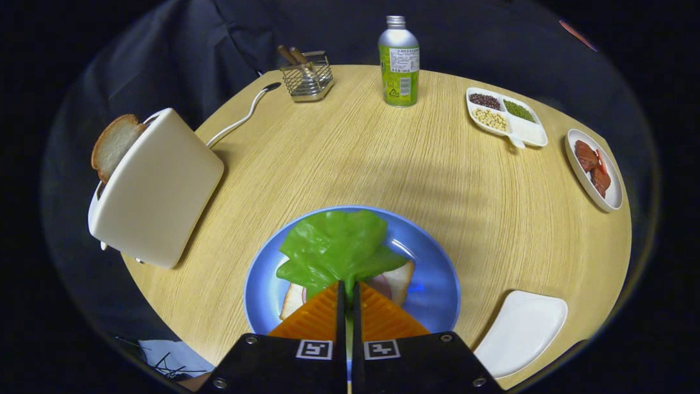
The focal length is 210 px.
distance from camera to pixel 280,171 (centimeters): 30
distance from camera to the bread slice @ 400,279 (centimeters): 17
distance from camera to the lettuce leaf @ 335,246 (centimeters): 17
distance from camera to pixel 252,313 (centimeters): 16
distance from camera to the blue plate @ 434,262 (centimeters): 17
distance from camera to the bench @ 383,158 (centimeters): 28
